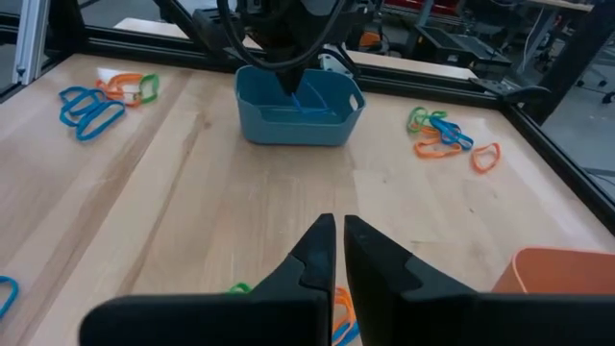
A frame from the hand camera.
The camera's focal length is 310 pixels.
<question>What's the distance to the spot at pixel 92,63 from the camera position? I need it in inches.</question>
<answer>Maybe 18.1 in.</answer>
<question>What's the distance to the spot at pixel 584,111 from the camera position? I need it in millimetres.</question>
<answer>Close to 2672 mm.</answer>
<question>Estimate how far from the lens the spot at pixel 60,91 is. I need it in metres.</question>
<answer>Depth: 0.397 m.</answer>
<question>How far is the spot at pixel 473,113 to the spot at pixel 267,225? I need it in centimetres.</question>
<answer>I'd say 43.1 cm.</answer>
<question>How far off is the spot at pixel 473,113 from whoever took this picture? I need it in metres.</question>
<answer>The spot at pixel 473,113 sits about 0.534 m away.</answer>
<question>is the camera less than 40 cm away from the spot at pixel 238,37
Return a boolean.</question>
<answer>True</answer>
